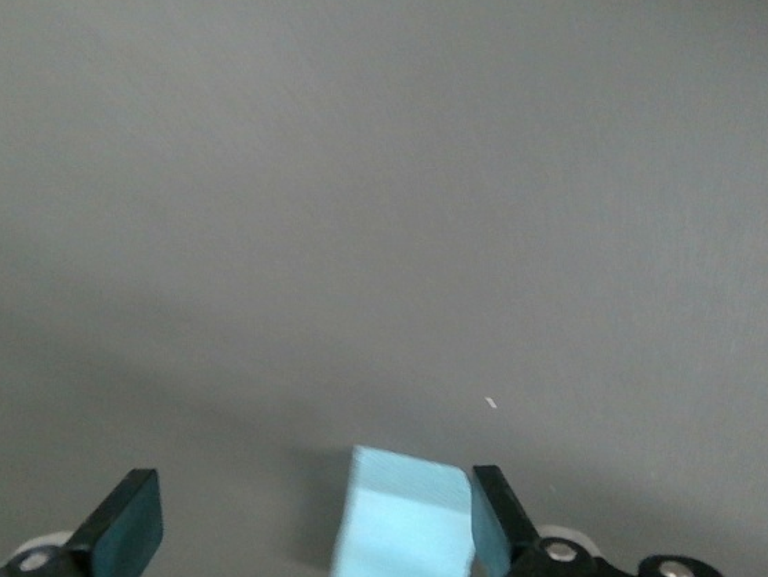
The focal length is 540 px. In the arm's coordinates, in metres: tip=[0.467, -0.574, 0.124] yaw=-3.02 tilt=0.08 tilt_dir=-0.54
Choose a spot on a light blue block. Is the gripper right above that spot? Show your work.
Light blue block: pixel (404, 548)
Spot straight below the gripper: (349, 403)
Error right in the image: about 0.030 m
Error up in the image: about -0.077 m
Image right, in the arm's axes = (cos(yaw), sin(yaw)) = (cos(-3.02), sin(-3.02)) = (-0.993, -0.121)
Image up, in the arm's axes = (-sin(yaw), cos(yaw)) = (0.121, -0.993)
Move = error right * image right + error up * image up = 0.030 * (-0.993, -0.121) + (-0.077) * (0.121, -0.993) = (-0.039, 0.073) m
Target = tip + move = (0.467, -0.574) + (-0.039, 0.073) = (0.428, -0.501) m
Distance to move = sqrt((-0.039)^2 + 0.073^2) = 0.083 m
Lined up (within 0.02 m)? 0.083 >= 0.02, so no
